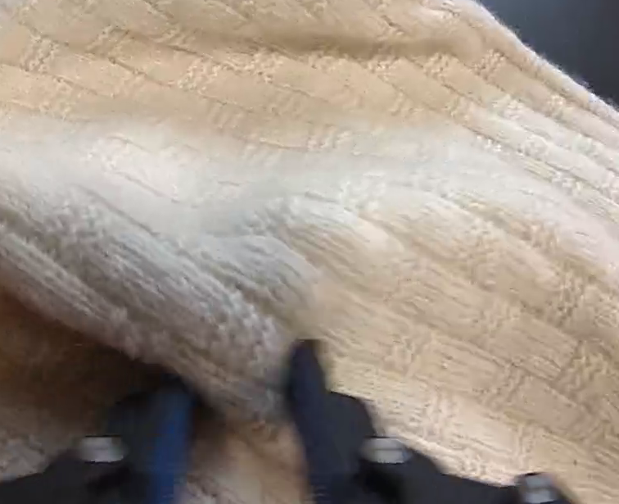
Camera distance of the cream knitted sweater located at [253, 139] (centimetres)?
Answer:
16.6 cm.
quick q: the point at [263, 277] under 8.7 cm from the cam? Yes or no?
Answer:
No.
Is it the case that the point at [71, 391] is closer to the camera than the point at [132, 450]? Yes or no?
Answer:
No.
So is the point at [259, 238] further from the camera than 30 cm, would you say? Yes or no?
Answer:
No.
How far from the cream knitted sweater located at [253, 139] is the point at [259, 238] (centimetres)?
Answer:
5.2 cm.
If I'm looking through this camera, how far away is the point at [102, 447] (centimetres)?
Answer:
7.8 cm.
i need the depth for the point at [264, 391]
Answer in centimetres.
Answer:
11.2 cm.
